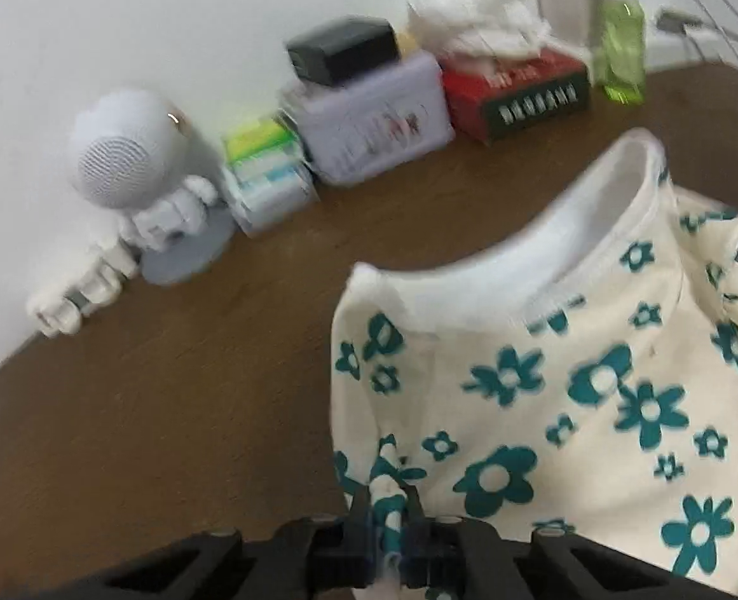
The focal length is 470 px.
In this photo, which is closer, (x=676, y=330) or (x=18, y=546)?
(x=676, y=330)

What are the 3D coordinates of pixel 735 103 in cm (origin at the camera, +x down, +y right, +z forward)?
(-19.3, 31.6, 29.8)

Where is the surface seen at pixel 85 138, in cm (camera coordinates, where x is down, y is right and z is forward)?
(-10.6, -17.1, 24.0)

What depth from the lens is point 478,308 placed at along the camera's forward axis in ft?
0.655

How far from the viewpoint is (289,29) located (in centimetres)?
30.5

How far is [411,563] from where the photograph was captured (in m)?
0.084

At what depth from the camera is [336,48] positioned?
272mm

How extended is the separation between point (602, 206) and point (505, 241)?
0.201 feet

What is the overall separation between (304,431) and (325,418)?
11mm

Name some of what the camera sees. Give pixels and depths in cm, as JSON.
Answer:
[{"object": "red tissue box", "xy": [518, 93], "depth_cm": 29.7}, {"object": "white astronaut speaker", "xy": [131, 168], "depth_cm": 25.4}, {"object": "brown table", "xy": [163, 409], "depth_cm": 23.7}, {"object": "lilac tin", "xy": [372, 117], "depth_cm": 29.8}]

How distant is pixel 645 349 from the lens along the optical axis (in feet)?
0.561

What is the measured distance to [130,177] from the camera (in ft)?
0.844

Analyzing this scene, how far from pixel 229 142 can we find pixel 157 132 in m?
0.077

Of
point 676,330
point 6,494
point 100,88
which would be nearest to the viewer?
point 676,330

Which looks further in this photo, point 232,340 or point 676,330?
point 232,340

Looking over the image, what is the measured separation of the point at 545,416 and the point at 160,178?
256 mm

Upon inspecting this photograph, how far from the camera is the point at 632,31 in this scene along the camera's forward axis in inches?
11.02

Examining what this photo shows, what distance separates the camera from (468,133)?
12.71 inches
